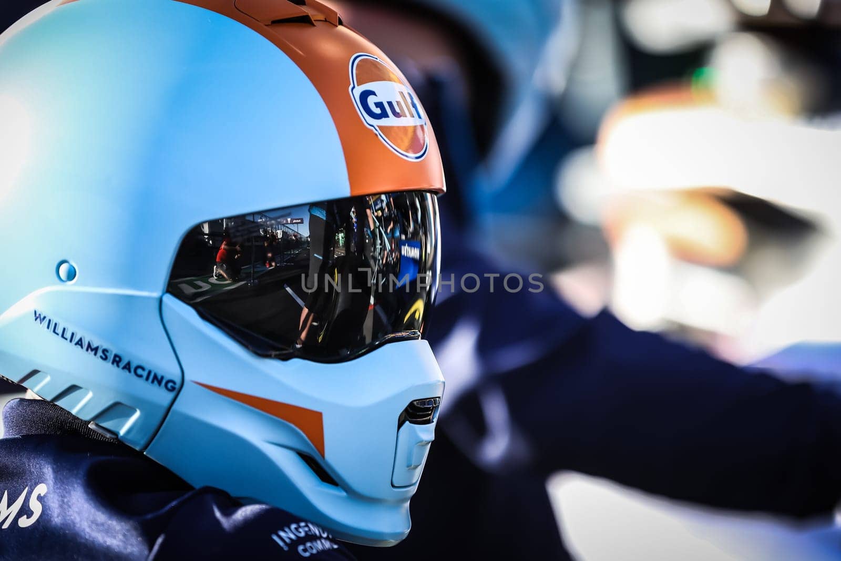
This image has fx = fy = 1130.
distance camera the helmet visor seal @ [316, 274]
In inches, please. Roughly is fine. In camera coordinates, the helmet visor seal @ [316, 274] has a depth of 26 inches.
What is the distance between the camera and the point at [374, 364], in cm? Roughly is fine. From the viewpoint of this photo, the point at [374, 364] is 67 centimeters away.
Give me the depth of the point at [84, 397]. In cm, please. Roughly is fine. The point at [84, 397] appears at a camera distance of 64 centimeters.
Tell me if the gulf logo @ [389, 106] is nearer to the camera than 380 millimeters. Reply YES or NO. NO
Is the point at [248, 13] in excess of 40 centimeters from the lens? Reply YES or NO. YES
